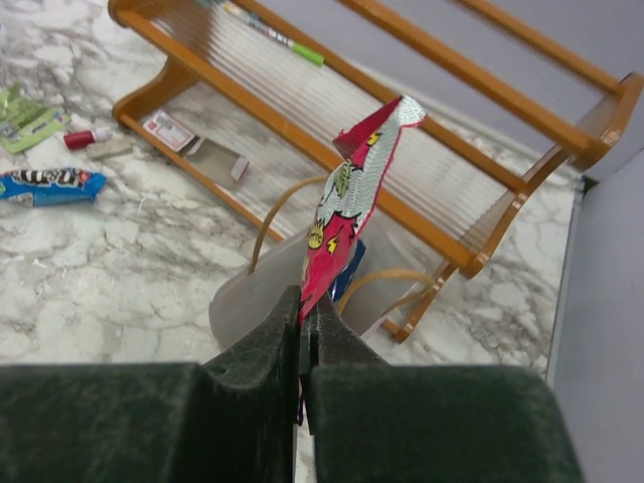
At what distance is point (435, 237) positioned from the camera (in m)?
0.379

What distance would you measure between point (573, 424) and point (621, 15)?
523 millimetres

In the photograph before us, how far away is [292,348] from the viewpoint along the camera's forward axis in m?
0.087

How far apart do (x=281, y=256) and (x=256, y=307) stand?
0.041m

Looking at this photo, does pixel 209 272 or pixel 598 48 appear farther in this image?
pixel 598 48

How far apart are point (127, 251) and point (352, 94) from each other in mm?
441

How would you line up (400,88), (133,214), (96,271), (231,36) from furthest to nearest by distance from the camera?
1. (400,88)
2. (231,36)
3. (133,214)
4. (96,271)

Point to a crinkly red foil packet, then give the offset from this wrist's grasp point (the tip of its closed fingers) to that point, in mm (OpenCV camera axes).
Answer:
(353, 191), offset (16, -33, -33)

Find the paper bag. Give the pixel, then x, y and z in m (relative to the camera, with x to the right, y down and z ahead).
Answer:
(236, 302), at (-0.058, 0.039, 0.265)

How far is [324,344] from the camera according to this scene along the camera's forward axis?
0.290ft

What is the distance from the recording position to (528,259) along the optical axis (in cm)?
58.5

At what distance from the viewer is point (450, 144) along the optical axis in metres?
0.442

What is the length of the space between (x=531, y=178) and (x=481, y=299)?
208 mm

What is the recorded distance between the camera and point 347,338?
9.2 centimetres

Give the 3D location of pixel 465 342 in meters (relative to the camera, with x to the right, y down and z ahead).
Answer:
(0.182, 0.127, 0.506)

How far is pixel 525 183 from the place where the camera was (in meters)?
0.397

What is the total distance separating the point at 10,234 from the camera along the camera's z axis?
18.28 inches

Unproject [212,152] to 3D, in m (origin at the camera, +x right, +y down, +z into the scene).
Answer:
(-0.156, -0.128, 0.556)

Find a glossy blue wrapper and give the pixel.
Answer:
(349, 270)

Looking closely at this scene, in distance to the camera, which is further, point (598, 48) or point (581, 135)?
point (598, 48)
